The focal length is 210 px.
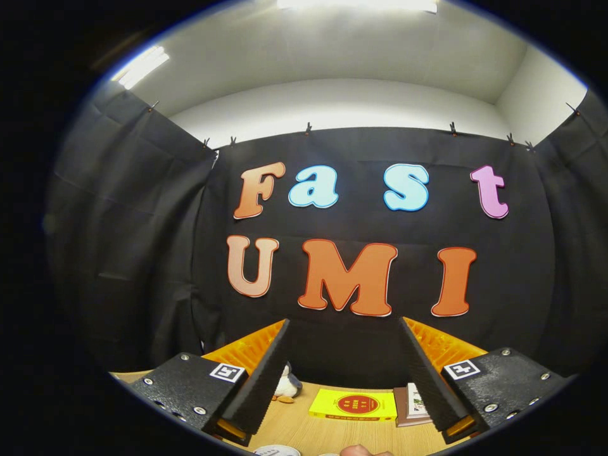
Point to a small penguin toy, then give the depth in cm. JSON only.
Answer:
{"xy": [286, 387], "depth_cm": 45.4}

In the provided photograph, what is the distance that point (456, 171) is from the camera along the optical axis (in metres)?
0.63

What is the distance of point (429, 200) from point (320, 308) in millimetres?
616

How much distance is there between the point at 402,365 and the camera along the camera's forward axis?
1.731ft

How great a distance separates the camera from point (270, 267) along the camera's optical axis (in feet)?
2.81

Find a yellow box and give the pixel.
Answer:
(353, 405)

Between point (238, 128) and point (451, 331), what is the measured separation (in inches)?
74.33

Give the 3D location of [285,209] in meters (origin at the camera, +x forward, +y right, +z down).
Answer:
(0.902, -0.083, -0.090)

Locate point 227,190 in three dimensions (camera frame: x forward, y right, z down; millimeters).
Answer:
(1123, -447, -241)

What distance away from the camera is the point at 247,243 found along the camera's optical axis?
94.9 cm

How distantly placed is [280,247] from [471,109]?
65.42 inches

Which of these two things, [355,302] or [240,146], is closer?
[355,302]

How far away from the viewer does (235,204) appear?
106.1cm

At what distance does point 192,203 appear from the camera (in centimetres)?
115.2

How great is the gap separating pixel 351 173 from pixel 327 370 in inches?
36.25

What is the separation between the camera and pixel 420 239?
0.63 m

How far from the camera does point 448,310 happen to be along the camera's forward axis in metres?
0.53

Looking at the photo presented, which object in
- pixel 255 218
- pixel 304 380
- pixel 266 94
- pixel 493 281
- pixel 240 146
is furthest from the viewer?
pixel 266 94

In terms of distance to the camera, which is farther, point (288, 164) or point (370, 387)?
point (288, 164)
